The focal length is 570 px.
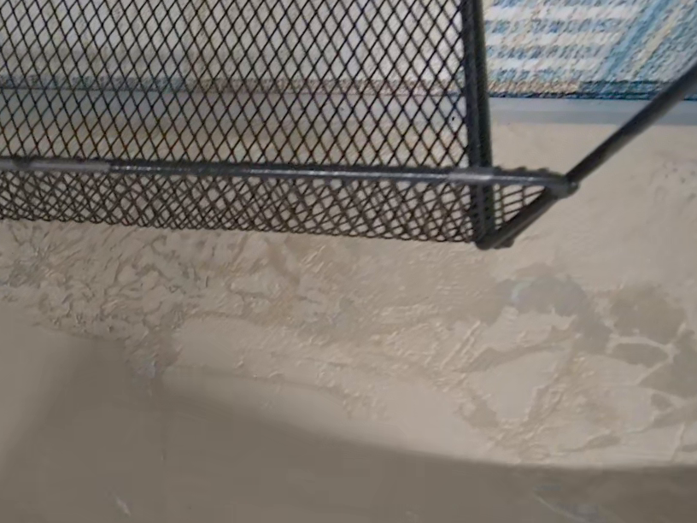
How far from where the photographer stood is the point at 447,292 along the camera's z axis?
281 millimetres

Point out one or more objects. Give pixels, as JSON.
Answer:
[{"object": "black mesh shelf", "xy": [69, 87]}]

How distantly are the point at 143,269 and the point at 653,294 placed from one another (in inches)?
8.61

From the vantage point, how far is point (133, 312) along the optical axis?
0.797 feet

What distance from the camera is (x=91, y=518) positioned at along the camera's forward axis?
20.6 cm

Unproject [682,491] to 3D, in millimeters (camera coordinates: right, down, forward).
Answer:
(119, 84, 269)

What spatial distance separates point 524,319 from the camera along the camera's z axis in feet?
0.931

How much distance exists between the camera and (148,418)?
0.227 metres

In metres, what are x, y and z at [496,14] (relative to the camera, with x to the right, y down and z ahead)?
(0.060, -0.104, 0.310)

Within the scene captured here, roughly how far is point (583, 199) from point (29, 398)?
0.865 feet

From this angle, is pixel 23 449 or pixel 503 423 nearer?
pixel 23 449

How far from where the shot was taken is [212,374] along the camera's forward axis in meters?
0.241

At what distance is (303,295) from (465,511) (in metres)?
0.103

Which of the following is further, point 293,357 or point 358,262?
point 358,262

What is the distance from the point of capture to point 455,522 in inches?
9.56

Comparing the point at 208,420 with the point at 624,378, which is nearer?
the point at 208,420

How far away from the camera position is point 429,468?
0.248m

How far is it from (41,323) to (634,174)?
0.278 metres
